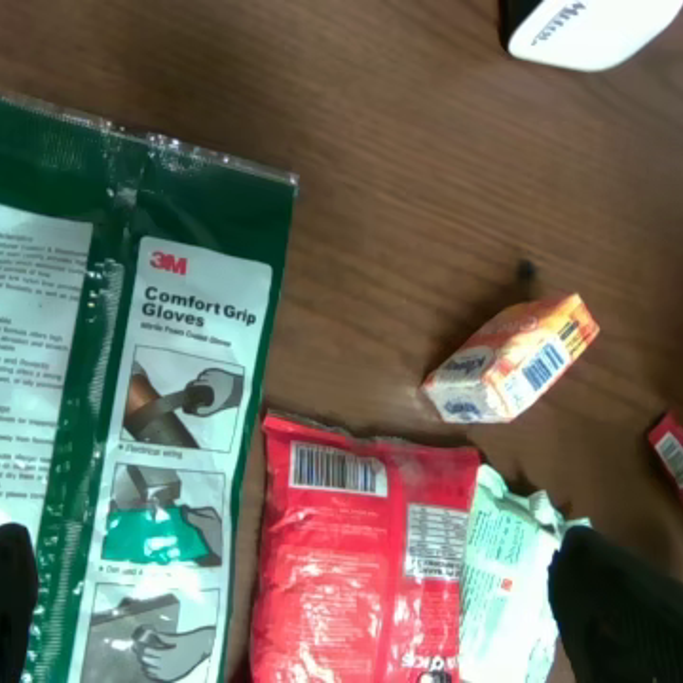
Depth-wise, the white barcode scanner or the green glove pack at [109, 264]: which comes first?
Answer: The green glove pack.
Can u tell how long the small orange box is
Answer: 3 inches.
